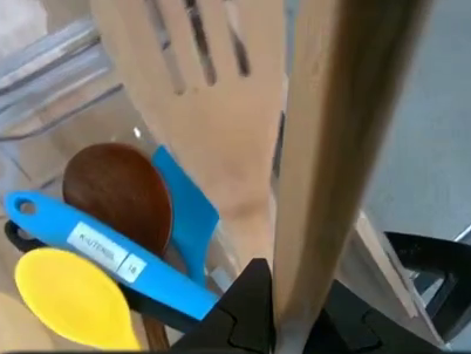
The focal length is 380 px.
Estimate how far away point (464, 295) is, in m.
0.262
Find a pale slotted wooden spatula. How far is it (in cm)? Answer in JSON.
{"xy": [212, 113], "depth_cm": 13.8}
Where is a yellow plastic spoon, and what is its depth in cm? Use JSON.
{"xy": [72, 295], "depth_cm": 18.0}
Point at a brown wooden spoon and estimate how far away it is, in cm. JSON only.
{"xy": [113, 183], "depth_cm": 20.1}
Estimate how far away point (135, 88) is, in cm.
12.2
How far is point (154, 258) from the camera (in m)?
0.194
